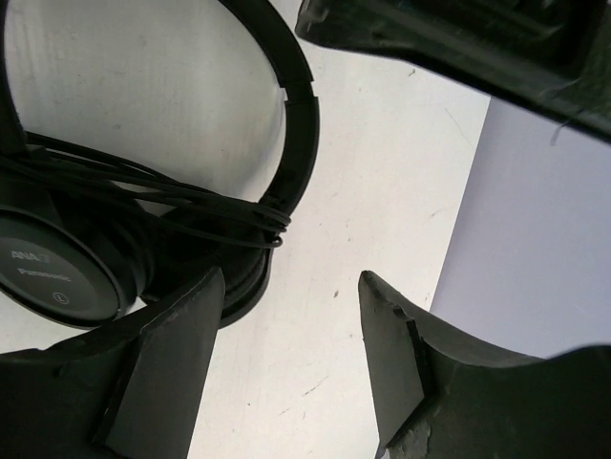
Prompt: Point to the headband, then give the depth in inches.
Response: [298, 124], 9.0 inches

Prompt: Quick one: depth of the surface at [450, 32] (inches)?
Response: ~2.6 inches.

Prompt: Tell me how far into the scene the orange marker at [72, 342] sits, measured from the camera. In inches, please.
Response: I can't find the orange marker in this picture.

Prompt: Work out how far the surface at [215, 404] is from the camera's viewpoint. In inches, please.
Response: ~11.5 inches.

